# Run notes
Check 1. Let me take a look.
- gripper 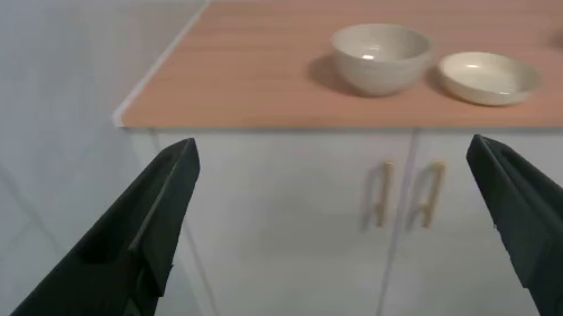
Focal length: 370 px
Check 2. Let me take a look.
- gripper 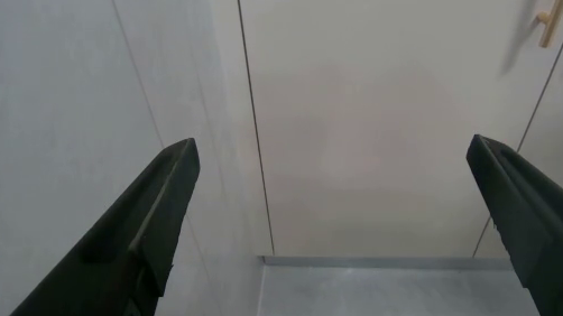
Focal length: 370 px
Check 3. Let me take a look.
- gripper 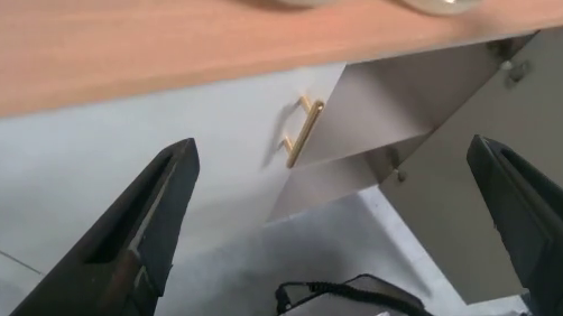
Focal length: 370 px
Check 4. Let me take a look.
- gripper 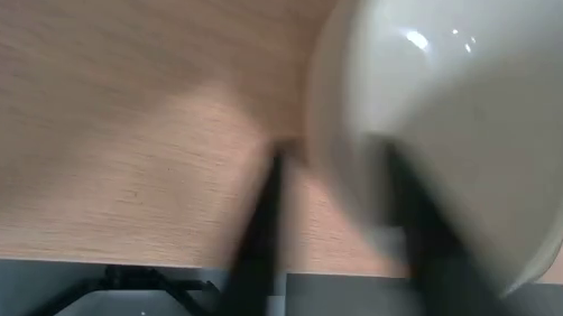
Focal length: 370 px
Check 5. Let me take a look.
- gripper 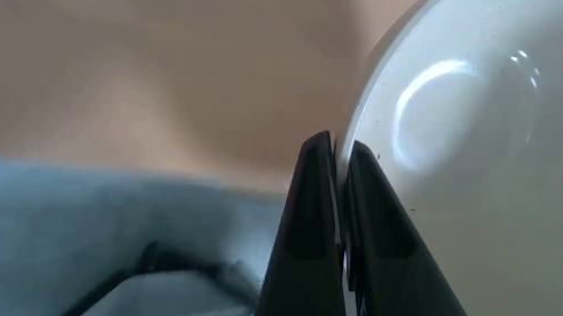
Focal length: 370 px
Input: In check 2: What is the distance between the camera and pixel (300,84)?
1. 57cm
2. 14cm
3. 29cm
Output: 1
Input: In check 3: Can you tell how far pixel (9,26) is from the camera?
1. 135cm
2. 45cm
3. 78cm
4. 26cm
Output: 4
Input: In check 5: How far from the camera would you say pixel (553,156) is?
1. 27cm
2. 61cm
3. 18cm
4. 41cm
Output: 3
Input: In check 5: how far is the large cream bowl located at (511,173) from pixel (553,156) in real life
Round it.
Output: 2cm.
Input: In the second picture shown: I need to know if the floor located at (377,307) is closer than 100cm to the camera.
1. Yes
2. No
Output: 1
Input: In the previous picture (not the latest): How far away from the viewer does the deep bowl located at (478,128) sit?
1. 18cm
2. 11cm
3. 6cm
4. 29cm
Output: 1
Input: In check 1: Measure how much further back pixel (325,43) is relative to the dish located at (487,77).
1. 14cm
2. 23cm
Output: 1
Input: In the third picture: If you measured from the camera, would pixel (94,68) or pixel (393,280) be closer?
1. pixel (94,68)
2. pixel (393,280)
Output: 1
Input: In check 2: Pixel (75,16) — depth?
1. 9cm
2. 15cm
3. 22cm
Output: 3
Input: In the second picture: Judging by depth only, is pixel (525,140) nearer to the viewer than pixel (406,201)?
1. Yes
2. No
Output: 1
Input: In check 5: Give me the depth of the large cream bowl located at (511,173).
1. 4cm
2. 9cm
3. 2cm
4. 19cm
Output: 4
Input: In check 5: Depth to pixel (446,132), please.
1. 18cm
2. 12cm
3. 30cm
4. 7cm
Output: 1
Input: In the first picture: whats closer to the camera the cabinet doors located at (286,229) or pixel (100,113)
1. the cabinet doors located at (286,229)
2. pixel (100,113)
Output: 2
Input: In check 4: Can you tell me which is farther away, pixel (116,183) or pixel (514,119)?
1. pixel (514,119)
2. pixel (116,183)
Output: 1
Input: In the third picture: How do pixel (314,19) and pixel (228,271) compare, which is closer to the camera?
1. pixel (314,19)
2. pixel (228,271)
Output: 1
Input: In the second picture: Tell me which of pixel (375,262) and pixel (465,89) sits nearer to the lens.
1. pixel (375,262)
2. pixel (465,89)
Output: 2
